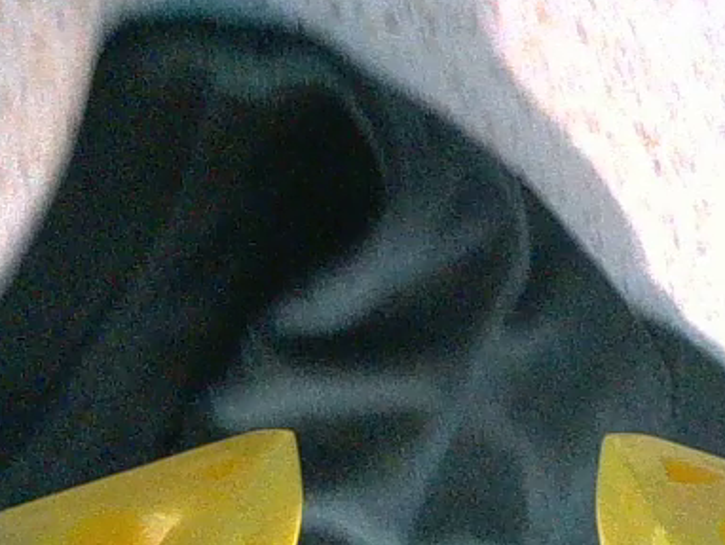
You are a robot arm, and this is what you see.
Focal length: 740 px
Query: Give the depth of pixel x=437, y=247 relative to the camera. Measure in centimetres. Digits only.
Result: 16.8
Query: Depth estimate for pixel x=509, y=397, please. Measure in centimetres. Digits only.
Result: 19.7
Query: Say how far pixel x=509, y=397 is from pixel x=606, y=530. Measure in centimetres. Digits only.
Result: 10.7
Query: Which is at a greater distance from the camera, pixel x=257, y=439 or pixel x=230, y=223?
Result: pixel x=230, y=223
Query: Which of pixel x=606, y=530 or pixel x=587, y=314 is the shorter distance from the camera?
Result: pixel x=606, y=530
Query: i need the depth for pixel x=59, y=460
Measure in centimetres. Digits only.
Result: 16.1
Query: Tell me how far it is between pixel x=230, y=223 and pixel x=437, y=247. Measure in centimetres. Digits only.
Result: 4.6
Query: how far is pixel x=587, y=314 from pixel x=257, y=439 in real life
Measure in centimetres. Digits only.
Result: 13.6
